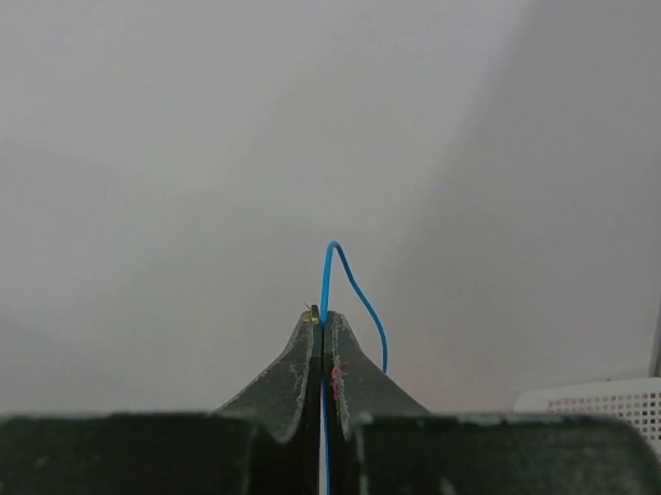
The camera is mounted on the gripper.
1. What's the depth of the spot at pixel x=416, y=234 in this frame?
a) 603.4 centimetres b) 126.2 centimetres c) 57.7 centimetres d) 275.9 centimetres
c)
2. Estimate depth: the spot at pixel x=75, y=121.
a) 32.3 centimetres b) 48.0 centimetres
b)
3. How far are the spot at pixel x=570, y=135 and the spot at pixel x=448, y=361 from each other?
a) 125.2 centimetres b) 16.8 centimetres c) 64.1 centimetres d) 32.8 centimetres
d)
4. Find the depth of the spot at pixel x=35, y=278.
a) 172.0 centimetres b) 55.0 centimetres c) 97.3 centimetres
b)
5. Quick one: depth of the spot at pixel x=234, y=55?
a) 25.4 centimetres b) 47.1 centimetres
b)
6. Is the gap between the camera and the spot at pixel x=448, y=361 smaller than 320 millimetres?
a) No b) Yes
a)
